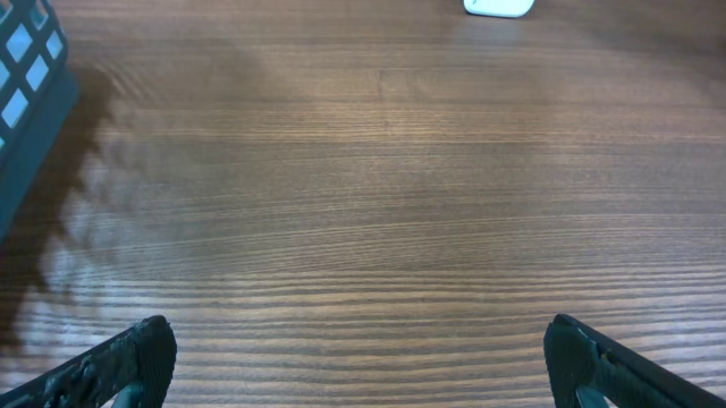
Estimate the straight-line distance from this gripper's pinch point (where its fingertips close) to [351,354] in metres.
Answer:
0.136

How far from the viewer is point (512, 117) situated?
1.165 ft

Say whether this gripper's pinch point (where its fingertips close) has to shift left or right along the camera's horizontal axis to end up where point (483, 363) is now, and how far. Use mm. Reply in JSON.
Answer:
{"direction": "right", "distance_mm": 74}

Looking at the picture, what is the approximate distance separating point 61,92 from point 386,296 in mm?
301

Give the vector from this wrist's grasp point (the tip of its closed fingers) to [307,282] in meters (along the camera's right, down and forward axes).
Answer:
(-0.036, 0.017, 0.146)

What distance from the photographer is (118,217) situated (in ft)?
0.838

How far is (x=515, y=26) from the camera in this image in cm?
45.3

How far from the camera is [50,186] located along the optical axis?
26.4cm

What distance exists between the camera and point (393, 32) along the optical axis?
0.419 m

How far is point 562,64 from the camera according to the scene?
16.44 inches

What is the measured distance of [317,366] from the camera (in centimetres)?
21.4

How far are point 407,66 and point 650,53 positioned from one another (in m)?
0.317

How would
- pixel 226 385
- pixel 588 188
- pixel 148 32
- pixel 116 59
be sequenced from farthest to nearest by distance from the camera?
pixel 148 32
pixel 116 59
pixel 588 188
pixel 226 385

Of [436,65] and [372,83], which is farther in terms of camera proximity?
[436,65]

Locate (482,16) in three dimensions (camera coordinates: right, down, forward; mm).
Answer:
(149, -237, 460)

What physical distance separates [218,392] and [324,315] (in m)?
0.072

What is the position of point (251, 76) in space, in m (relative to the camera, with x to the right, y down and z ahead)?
(-0.109, -0.124, 0.353)

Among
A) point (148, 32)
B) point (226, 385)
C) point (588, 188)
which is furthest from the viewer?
point (148, 32)

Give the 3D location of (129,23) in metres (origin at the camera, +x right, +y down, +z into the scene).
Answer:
(-0.247, -0.191, 0.383)

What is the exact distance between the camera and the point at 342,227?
0.268 m

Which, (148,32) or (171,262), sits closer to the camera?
(171,262)

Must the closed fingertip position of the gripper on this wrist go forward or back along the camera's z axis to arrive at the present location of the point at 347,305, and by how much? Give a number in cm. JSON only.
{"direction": "forward", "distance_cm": 14.1}

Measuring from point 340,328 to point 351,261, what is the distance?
46 millimetres

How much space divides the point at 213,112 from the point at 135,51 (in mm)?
122

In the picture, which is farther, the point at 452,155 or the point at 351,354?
the point at 452,155

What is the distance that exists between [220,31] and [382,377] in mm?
375

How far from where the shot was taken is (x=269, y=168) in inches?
11.49
